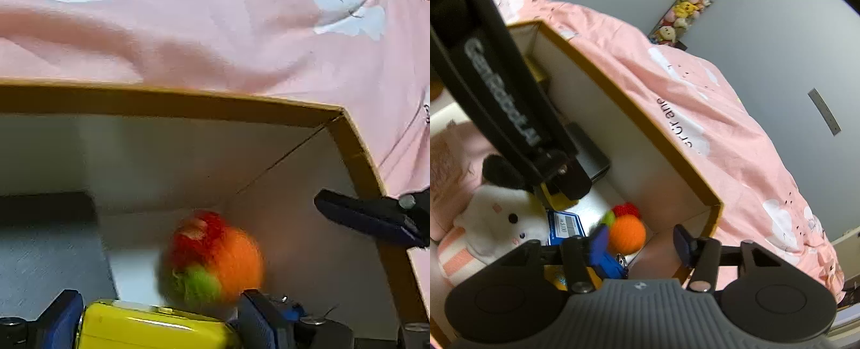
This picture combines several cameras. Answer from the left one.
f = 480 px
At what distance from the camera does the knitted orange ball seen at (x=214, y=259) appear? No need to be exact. 9 in
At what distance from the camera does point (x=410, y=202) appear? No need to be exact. 7 in
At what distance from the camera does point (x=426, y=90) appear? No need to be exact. 23 in
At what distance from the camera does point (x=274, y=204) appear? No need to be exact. 11 in
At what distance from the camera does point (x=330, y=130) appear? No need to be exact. 9 in
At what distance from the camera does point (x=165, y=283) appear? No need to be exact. 10 in
